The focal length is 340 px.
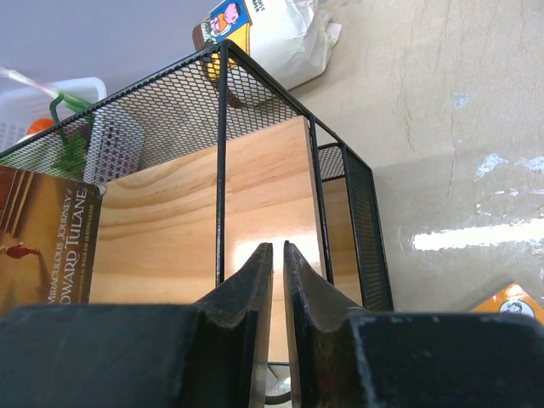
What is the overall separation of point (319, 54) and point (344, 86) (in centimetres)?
4.8

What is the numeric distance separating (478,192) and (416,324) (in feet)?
1.066

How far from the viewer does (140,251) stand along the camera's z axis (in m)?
0.273

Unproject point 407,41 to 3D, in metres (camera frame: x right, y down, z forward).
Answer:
(0.140, -0.182, 0.359)

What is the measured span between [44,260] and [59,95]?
32.8 centimetres

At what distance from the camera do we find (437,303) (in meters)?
0.311

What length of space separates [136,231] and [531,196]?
34.0 centimetres

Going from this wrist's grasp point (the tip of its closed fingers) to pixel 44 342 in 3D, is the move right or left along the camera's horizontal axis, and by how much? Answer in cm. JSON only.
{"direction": "left", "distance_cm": 2.1}

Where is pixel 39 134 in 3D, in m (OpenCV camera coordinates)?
(-0.158, -0.049, 0.218)

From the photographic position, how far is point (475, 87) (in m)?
0.320

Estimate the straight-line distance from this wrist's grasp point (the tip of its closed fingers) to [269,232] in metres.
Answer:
0.065

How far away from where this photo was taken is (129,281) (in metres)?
0.274

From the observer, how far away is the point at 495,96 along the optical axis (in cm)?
31.1

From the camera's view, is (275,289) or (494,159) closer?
(275,289)

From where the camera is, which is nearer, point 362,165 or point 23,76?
point 362,165

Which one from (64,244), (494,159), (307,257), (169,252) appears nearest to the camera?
(307,257)

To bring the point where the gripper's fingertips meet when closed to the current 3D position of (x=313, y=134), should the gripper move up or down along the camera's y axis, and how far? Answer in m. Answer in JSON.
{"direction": "up", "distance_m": 0.066}

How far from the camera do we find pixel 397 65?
361 millimetres

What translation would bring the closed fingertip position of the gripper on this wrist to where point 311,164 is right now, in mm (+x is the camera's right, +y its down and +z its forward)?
(22, -46, 60)

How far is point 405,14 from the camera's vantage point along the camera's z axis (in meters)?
0.364

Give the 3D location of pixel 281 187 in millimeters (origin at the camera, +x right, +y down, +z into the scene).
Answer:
(2, -14, 215)

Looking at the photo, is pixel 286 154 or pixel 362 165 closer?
pixel 286 154

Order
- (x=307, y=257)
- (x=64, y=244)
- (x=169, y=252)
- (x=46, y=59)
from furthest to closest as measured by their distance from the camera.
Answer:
(x=46, y=59)
(x=64, y=244)
(x=169, y=252)
(x=307, y=257)

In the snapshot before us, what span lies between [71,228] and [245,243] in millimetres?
166

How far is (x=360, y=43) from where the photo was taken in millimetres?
385

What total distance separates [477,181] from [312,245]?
204mm

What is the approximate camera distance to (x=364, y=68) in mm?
379
